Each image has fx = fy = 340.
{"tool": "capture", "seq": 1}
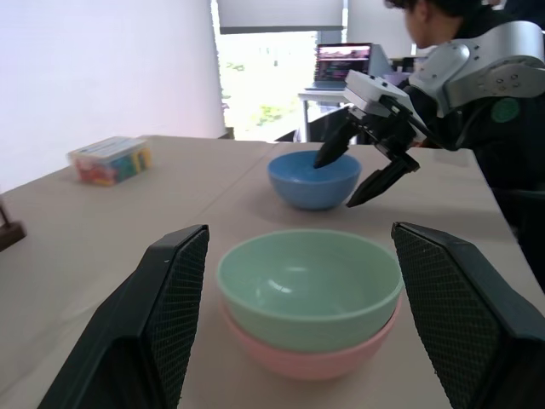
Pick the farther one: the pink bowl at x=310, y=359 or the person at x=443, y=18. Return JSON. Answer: {"value": "person"}
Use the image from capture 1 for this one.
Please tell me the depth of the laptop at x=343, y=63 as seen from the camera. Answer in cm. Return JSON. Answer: {"value_cm": 162.8}
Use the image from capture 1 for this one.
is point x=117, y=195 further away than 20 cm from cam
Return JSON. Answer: {"value": true}
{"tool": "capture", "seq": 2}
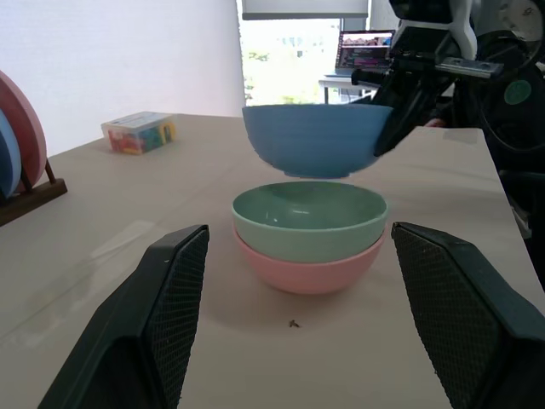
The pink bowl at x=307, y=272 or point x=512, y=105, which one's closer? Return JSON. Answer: {"value": "pink bowl at x=307, y=272"}
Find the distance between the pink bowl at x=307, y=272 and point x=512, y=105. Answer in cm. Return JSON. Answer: {"value_cm": 86.1}
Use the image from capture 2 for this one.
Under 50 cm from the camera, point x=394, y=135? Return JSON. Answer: {"value": true}
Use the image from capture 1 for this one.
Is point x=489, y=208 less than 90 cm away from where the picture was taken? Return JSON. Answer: {"value": true}
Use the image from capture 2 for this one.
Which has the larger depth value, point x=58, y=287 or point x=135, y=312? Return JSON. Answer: {"value": "point x=58, y=287"}
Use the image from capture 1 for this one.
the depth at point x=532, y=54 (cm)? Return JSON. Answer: {"value_cm": 31.2}
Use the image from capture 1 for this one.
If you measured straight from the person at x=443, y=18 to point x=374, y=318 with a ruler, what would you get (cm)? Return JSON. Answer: {"value_cm": 92.0}
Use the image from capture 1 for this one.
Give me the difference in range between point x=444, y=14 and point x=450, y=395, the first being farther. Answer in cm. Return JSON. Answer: {"value_cm": 76.6}
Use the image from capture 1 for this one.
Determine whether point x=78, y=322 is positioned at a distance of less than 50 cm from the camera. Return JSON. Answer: {"value": true}
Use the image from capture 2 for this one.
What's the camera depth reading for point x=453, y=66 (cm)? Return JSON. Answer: {"value_cm": 26.0}
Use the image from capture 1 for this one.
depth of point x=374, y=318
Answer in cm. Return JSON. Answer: {"value_cm": 20.0}
